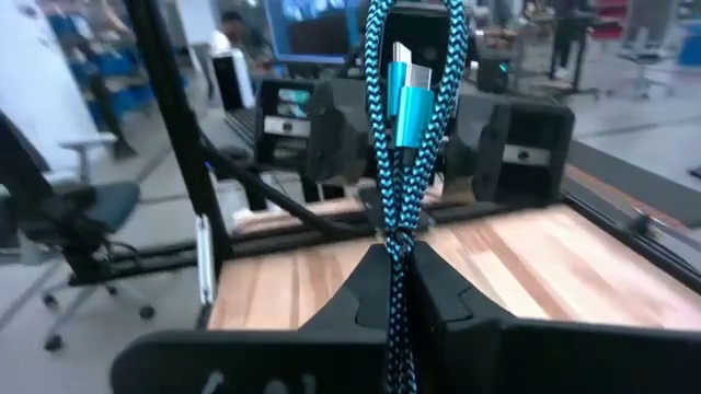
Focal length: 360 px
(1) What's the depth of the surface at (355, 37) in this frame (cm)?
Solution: About 100.2 centimetres from the camera.
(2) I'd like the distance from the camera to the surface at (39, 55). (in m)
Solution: I'd say 3.570 metres.
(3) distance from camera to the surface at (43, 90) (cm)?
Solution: 358.3 centimetres.
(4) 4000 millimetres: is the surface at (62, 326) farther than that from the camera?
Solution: no
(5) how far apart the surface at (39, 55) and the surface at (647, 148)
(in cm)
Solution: It comes to 579.9 centimetres.
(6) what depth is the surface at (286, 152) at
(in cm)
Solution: 22.7 centimetres or so.
